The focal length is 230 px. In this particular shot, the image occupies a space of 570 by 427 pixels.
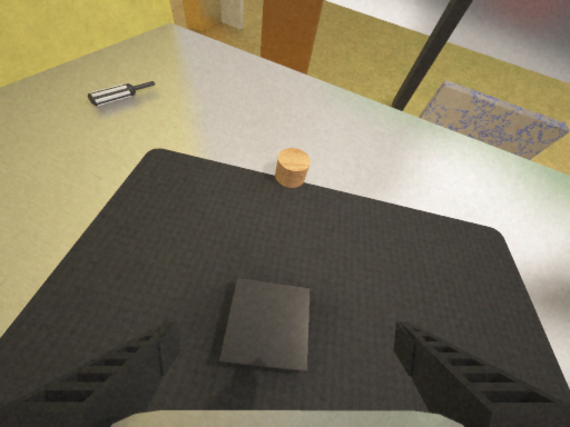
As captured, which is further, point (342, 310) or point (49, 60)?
point (49, 60)

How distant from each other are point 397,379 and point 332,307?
0.084m

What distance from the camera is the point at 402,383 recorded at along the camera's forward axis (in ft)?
0.688

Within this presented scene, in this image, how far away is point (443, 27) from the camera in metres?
1.368

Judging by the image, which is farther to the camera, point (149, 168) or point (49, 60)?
point (49, 60)

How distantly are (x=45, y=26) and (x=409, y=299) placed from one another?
66.0 centimetres

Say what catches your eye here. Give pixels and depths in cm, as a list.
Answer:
- cylinder (292, 167): 29.4 cm
- box (267, 326): 20.0 cm
- screwdriver (115, 92): 35.2 cm

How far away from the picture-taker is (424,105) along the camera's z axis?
208.5 centimetres

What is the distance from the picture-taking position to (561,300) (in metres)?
0.286

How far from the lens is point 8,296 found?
200 millimetres

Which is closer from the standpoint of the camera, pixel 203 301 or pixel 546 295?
pixel 203 301

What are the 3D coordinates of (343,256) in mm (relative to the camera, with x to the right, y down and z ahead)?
(71, 52, 272)

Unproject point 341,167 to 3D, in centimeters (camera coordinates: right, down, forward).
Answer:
(9.0, -7.4, 35.9)

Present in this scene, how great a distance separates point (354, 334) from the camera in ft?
0.743

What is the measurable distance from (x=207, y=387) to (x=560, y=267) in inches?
18.63

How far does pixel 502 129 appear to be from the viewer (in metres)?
1.093

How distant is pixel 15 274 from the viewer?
0.690 ft

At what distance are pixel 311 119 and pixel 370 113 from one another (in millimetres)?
135
